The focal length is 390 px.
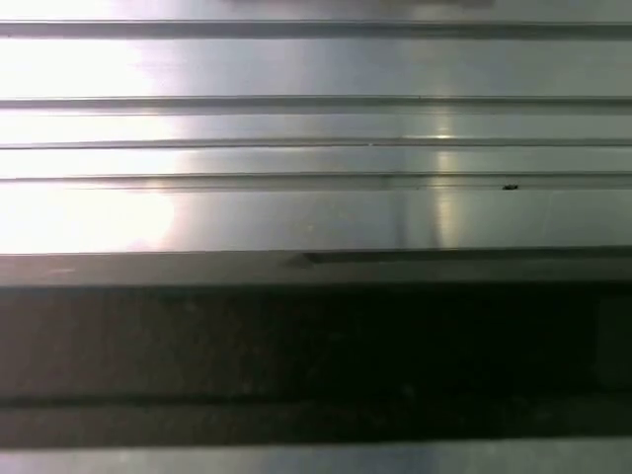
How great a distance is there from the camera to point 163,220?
0.21 m

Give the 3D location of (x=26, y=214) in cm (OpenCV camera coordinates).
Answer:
(-15.5, -1.4, 20.9)

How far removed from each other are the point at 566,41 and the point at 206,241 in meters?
0.22

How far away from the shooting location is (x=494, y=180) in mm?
216

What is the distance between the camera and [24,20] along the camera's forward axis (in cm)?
19.9

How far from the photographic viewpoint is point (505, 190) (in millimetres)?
218

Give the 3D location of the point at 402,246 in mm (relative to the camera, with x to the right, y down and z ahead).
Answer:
(49, 3, 218)

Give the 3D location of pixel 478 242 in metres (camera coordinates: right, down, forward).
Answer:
(0.092, 0.001, 0.219)

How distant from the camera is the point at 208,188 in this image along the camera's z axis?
0.695 ft

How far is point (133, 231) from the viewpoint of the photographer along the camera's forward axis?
21.2 cm

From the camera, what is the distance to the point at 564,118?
8.34 inches

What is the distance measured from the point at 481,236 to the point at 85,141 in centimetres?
22.1

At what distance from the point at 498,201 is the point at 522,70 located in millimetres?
71

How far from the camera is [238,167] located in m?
0.21

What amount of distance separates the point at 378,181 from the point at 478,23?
0.321 ft

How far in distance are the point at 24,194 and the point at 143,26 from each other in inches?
4.31

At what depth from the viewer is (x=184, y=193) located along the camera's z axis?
0.695ft

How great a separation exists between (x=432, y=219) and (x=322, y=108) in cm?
8.5
